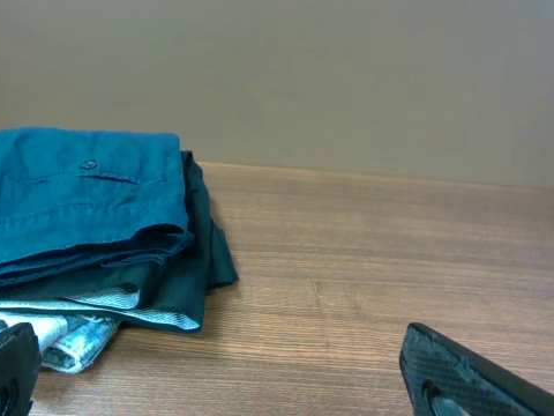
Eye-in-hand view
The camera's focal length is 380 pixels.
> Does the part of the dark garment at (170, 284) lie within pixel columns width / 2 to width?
No
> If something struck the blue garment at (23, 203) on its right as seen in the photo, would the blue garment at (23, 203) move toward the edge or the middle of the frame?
The edge
